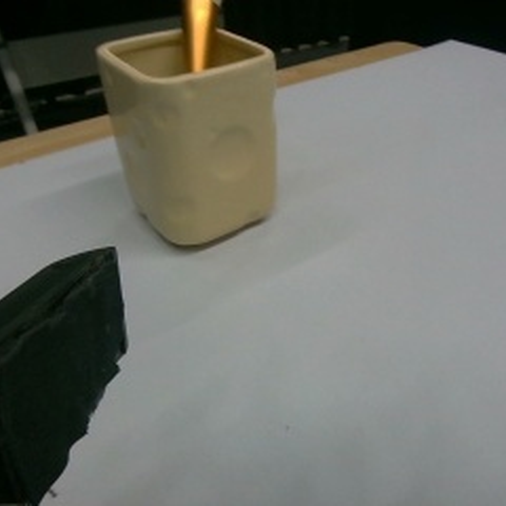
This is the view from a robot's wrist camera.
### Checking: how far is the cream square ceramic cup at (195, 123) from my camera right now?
Roughly 0.24 metres.

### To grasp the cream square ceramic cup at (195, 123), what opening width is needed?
Roughly 0.10 metres.

